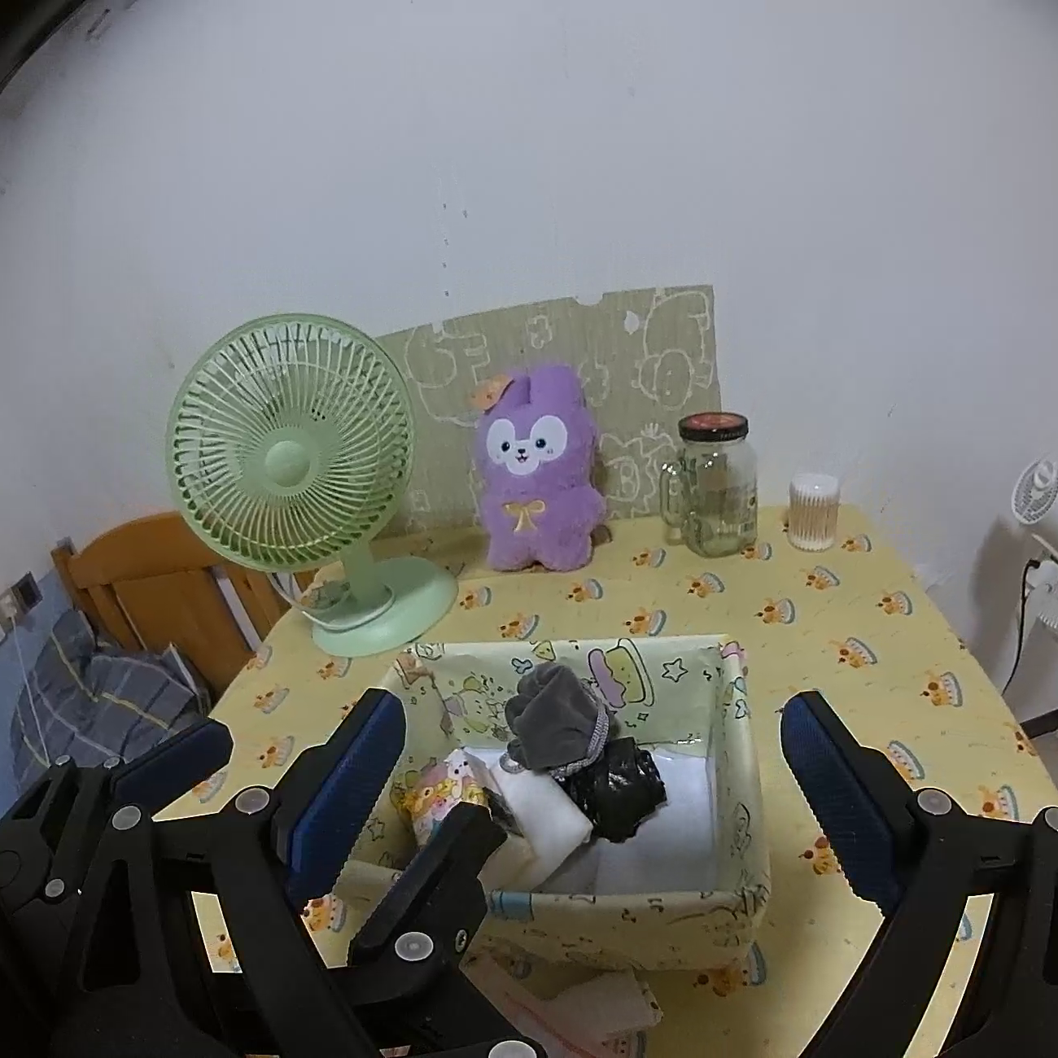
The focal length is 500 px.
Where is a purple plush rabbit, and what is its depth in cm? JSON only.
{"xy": [539, 489], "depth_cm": 51.2}
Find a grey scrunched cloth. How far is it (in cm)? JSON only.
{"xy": [557, 727], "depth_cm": 24.1}
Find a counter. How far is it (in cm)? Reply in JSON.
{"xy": [881, 619], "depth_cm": 38.8}
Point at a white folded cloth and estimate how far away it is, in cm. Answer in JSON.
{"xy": [544, 806], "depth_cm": 23.3}
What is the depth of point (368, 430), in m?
0.36
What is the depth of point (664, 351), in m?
0.54
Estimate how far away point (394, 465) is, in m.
0.39
